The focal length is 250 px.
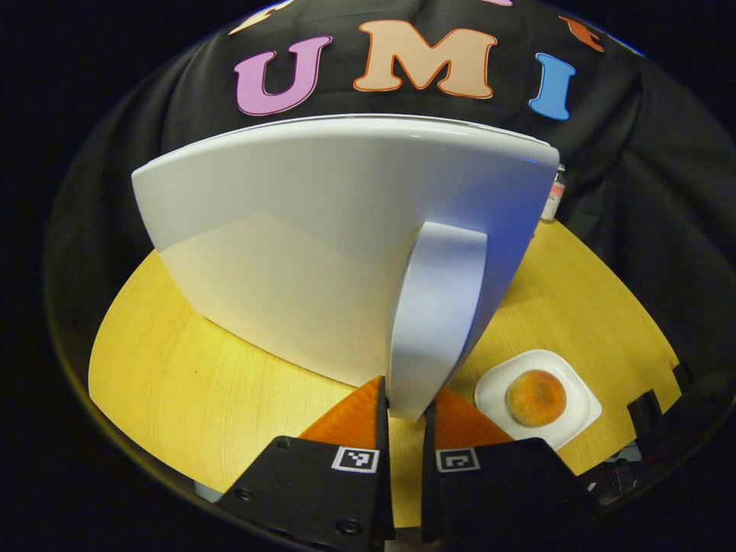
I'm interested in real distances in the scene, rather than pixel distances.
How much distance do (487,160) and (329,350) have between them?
181 millimetres

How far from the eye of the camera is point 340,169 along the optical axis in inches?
3.64

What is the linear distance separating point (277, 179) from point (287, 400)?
10.17 inches

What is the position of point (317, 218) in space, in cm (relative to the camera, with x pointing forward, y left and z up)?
(11.4, 2.5, 3.1)

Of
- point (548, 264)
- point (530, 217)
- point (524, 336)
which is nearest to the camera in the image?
point (530, 217)

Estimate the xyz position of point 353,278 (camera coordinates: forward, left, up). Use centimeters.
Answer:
(13.1, 0.8, -0.2)

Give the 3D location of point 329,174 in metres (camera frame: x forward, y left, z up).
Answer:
(0.096, 0.018, 0.049)

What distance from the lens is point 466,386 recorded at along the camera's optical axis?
23.8cm

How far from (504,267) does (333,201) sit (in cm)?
8.1

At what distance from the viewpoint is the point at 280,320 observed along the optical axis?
187mm

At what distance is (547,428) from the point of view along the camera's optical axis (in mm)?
166

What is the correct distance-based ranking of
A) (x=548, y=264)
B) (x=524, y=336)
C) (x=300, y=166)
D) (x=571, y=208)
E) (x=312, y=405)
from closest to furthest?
(x=300, y=166) → (x=312, y=405) → (x=524, y=336) → (x=548, y=264) → (x=571, y=208)

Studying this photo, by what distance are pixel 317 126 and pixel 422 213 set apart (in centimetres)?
6.3

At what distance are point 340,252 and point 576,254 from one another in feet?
1.964

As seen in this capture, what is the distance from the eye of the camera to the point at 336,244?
121 millimetres

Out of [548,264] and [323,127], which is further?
[548,264]

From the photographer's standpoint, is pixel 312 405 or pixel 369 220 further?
pixel 312 405

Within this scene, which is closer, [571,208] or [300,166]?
[300,166]

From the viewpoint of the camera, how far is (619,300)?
29.4cm

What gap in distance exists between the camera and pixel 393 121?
7.5 centimetres

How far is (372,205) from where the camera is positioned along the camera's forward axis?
99mm

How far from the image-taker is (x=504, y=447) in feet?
0.192

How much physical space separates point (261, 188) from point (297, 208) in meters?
0.025
